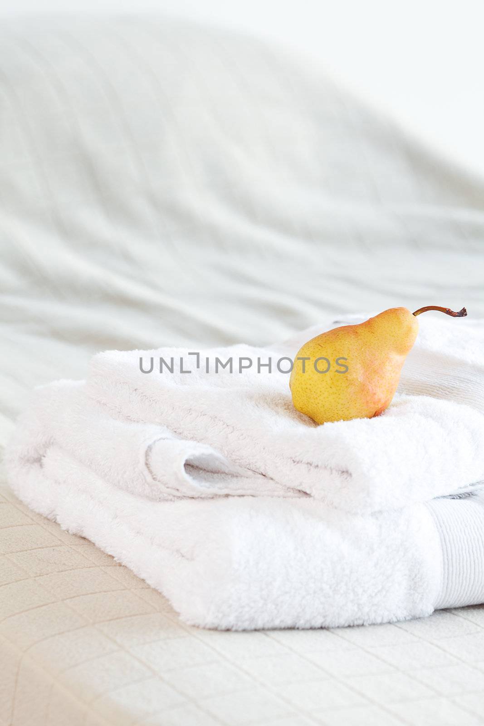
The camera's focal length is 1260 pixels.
is the pear seen at (x=355, y=366) thinner than 30 mm across
no
Tell me the distance from the viewpoint to the pear seen at (x=355, y=366). No need to be exact.
786 mm
Give an estimate of the overall length of the pear seen at (x=355, y=366). No need to be exact.
122 mm
In this picture, how far from the camera is the pear stem? No need to be exact.
812 mm
